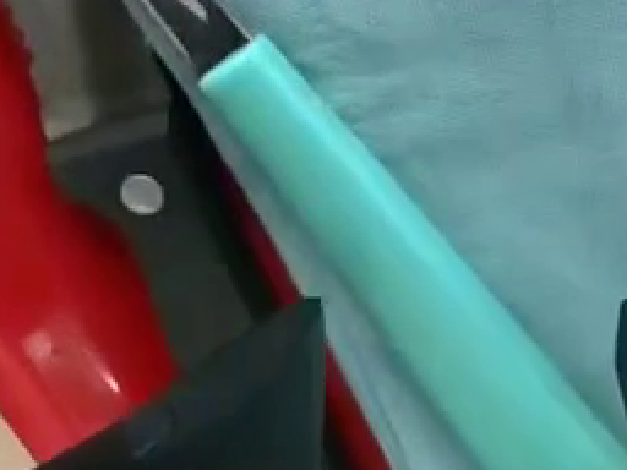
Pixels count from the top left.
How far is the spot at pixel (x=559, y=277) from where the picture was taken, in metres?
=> 0.114 m
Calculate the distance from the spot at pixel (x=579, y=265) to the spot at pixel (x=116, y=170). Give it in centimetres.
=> 6.7 cm
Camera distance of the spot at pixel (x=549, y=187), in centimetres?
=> 10.7 cm
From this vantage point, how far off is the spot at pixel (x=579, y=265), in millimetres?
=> 113 mm
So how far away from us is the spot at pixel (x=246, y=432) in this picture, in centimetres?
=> 7.4 cm
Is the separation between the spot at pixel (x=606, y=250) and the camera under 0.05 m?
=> No
